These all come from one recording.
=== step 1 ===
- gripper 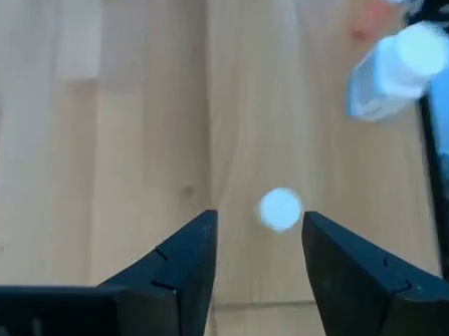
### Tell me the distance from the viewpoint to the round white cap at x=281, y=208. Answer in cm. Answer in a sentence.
From the viewpoint of this photo, the round white cap at x=281, y=208 is 22.6 centimetres away.

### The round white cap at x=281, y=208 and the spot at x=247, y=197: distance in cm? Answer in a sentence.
The distance from the round white cap at x=281, y=208 to the spot at x=247, y=197 is 6.3 centimetres.

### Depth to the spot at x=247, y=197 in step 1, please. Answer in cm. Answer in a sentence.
The spot at x=247, y=197 in step 1 appears at a camera distance of 28.6 centimetres.

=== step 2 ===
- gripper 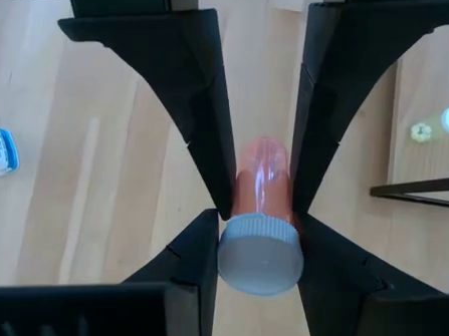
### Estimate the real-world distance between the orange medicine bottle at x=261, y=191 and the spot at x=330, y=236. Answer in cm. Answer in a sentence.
As the crow flies, the orange medicine bottle at x=261, y=191 to the spot at x=330, y=236 is 3.1 centimetres.

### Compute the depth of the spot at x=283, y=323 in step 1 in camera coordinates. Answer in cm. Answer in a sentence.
The z-distance from the camera to the spot at x=283, y=323 in step 1 is 30.6 centimetres.

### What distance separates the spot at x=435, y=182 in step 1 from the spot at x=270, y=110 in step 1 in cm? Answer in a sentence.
Measured in 3D, the distance from the spot at x=435, y=182 in step 1 to the spot at x=270, y=110 in step 1 is 18.5 centimetres.

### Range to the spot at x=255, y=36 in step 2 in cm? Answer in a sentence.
The depth at the spot at x=255, y=36 in step 2 is 40.3 centimetres.

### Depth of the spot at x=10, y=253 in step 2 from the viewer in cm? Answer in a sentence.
The camera is separated from the spot at x=10, y=253 in step 2 by 35.6 centimetres.

